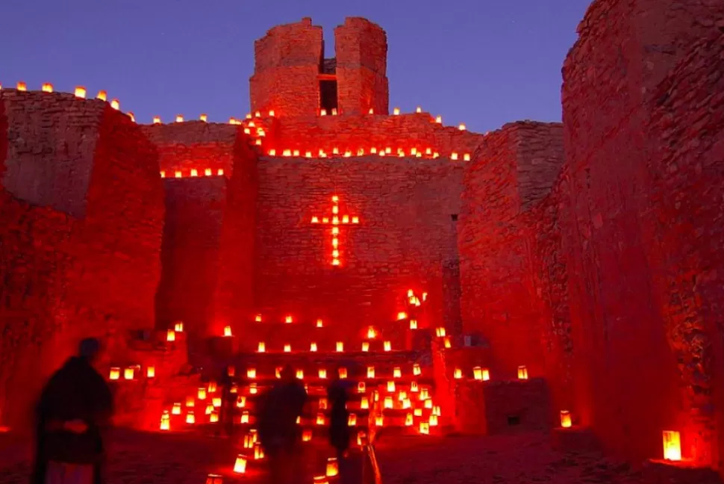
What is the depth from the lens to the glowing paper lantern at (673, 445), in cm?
504.1
